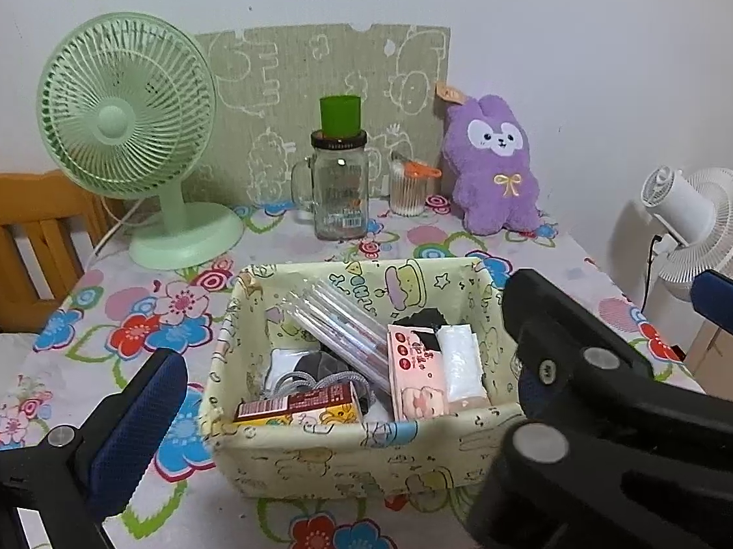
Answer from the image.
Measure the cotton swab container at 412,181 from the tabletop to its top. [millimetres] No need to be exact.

78 mm

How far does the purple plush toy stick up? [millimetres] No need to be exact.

153 mm

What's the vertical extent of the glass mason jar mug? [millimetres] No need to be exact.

130 mm

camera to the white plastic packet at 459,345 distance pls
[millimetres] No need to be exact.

276 mm

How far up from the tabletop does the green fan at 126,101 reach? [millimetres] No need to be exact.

301 mm

